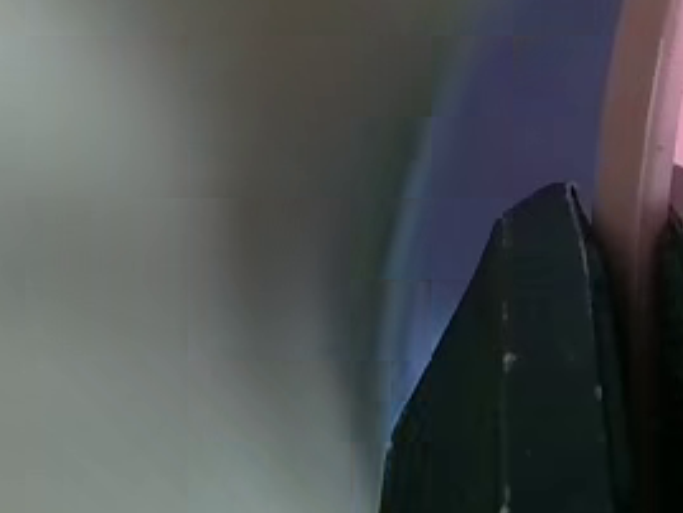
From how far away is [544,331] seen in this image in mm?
69

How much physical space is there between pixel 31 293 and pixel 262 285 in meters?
0.033

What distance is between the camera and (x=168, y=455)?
152 millimetres

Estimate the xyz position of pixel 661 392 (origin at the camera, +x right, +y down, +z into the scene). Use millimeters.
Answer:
(24, 10, 73)

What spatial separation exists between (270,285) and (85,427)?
33 mm

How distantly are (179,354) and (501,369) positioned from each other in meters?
0.092

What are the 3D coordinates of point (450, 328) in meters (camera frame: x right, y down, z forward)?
(0.008, 0.005, 0.073)

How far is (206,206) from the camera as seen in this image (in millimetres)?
155

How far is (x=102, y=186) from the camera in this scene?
14.9cm

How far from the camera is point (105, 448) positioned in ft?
0.485

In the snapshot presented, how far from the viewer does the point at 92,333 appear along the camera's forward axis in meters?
0.147

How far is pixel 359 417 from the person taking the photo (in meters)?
0.164

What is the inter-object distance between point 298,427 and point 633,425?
91 mm

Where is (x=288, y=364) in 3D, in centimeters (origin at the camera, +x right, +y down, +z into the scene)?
(-0.8, 1.6, 16.0)

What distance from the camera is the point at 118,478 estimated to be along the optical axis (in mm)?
149

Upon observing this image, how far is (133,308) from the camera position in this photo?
15.0 cm
